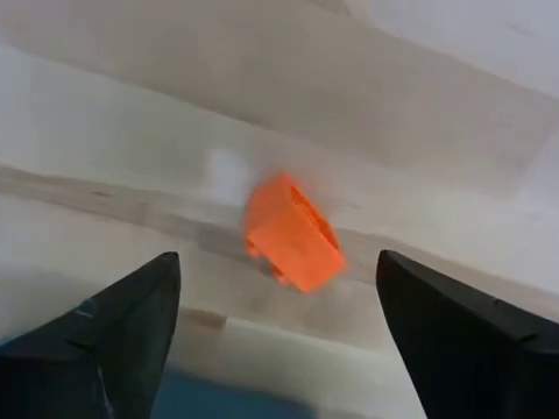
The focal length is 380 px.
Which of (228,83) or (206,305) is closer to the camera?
(228,83)

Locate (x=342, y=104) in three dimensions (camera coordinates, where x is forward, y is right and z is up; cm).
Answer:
(14.3, 2.3, 3.9)

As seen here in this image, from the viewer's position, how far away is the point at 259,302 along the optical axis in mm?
176

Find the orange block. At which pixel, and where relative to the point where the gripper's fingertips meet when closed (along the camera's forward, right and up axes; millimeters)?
(292, 233), offset (17, 2, 10)

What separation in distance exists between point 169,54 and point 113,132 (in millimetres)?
36

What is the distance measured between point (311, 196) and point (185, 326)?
3.41 inches

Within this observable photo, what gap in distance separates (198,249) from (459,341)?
0.111m

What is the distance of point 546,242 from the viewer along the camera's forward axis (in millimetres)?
176

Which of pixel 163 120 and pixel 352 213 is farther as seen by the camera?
pixel 352 213

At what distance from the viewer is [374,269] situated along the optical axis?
0.569ft

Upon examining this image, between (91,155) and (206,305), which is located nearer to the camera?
(91,155)

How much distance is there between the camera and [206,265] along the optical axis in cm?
16.6

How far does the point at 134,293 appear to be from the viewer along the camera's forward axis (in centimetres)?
7.6

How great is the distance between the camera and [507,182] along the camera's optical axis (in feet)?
0.531

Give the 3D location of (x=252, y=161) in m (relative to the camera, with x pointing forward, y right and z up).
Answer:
(0.149, -0.011, 0.019)

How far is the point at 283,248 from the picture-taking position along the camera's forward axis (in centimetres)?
12.8

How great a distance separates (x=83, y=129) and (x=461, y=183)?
5.96 inches

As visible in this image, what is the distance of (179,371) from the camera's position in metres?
0.189
